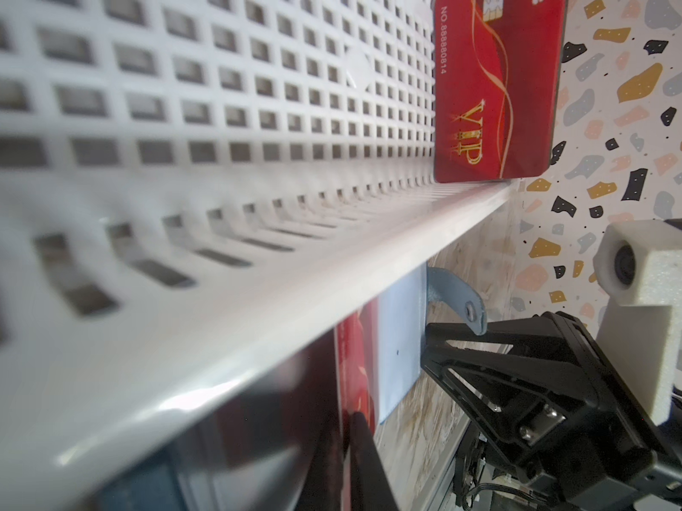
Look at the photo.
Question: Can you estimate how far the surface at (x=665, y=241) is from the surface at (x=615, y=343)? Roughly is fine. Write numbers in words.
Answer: seven centimetres

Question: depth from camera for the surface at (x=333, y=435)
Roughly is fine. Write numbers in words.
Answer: eight centimetres

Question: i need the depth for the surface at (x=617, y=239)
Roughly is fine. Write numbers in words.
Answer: thirteen centimetres

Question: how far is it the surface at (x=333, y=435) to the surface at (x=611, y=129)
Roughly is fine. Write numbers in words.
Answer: seventy-two centimetres

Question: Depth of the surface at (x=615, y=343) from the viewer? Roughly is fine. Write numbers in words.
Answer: sixteen centimetres

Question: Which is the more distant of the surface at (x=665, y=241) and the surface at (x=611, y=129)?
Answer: the surface at (x=611, y=129)

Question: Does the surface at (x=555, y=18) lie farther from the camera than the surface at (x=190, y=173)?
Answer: yes

